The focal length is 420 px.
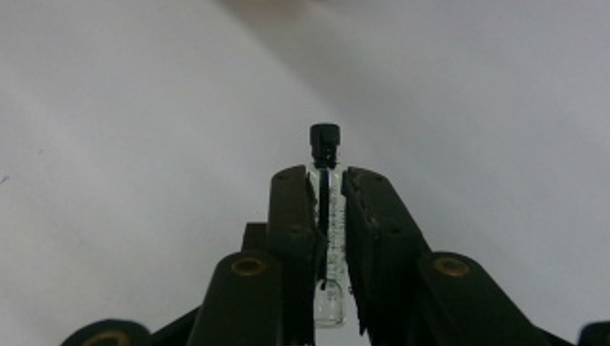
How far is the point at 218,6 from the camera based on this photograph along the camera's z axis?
7.28 inches

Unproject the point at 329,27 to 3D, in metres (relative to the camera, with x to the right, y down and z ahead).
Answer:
(0.011, -0.065, 0.188)

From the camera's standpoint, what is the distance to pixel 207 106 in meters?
0.181

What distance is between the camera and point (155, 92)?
180 mm

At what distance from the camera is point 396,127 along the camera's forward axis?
0.187 m

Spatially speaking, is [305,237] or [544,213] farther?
[544,213]

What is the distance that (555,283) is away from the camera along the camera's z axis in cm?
18.7

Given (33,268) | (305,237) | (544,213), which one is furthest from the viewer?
(544,213)

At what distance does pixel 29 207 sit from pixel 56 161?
0.022 m

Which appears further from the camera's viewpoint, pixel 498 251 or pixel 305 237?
pixel 498 251

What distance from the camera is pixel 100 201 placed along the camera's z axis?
17.4 cm

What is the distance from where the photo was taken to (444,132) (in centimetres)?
18.9

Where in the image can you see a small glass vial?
[327,264]

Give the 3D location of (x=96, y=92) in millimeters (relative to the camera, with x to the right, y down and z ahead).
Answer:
(-91, -35, 178)

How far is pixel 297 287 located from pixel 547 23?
0.616 feet

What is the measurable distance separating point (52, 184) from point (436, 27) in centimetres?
18.3

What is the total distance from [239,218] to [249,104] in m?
0.050

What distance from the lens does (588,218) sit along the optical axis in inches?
7.51
